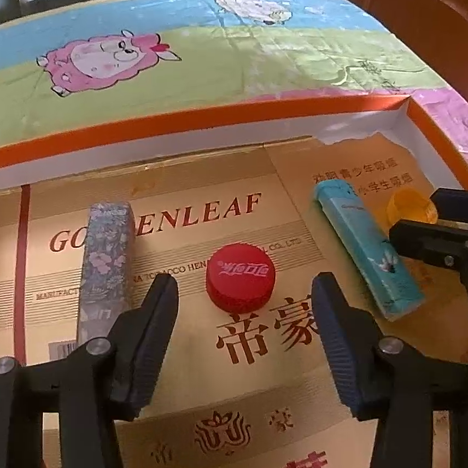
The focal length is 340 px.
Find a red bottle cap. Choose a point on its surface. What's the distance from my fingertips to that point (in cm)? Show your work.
Where the fingertips would meet: pixel (246, 281), depth ~ 13.1 cm
Red bottle cap: pixel (239, 276), depth ~ 13.7 cm
Forward = object depth - fingertip depth = 13.7 - 13.1 = 0.6 cm
Right of the fingertips ~ -0.3 cm
Down from the fingertips ~ 0.0 cm
Straight-line distance = sqrt(forward**2 + right**2 + down**2) = sqrt(0.6**2 + (-0.3)**2 + 0.0**2) = 0.7 cm
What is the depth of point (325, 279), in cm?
11.2
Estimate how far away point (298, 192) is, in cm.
18.8
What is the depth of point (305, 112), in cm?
20.0
